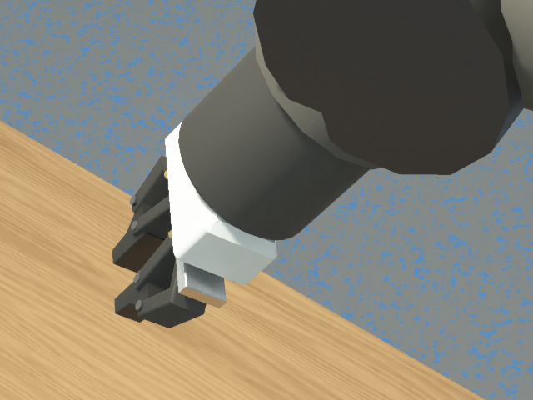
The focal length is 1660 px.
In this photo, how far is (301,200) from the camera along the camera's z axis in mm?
672

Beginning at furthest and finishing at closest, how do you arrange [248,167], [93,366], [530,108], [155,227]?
[93,366]
[155,227]
[248,167]
[530,108]

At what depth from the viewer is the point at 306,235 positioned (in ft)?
7.62

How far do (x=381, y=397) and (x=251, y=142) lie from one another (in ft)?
1.54

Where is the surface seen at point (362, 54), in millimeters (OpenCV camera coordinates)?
(35, -53, 602)

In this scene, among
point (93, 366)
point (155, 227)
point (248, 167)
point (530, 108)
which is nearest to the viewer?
point (530, 108)

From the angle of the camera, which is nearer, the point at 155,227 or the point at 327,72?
the point at 327,72

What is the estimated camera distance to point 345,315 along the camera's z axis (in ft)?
7.27

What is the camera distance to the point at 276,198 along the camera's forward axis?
670mm

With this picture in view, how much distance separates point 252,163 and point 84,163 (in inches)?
70.57

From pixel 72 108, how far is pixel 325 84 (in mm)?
1929

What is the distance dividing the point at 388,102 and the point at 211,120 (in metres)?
0.09

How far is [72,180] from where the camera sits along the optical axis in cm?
124.9

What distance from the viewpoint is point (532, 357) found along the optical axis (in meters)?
2.16

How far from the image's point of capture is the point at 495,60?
56.9 cm

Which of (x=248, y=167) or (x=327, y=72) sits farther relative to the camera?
(x=248, y=167)

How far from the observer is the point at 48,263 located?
1.19 m

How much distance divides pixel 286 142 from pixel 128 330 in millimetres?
513

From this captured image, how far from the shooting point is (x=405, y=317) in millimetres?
2213

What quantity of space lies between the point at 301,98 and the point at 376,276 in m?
1.64

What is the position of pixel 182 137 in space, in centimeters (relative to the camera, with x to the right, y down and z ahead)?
(-3.5, -2.6, 68.8)

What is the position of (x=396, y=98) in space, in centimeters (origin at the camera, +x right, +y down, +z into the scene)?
(4.8, -3.7, 60.6)
